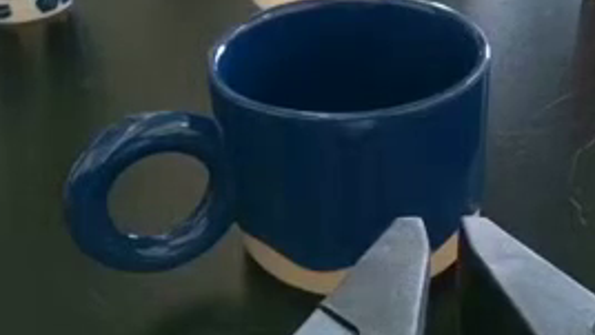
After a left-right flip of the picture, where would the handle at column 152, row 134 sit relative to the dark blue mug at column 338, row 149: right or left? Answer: right
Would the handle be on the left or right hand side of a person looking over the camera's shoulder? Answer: left
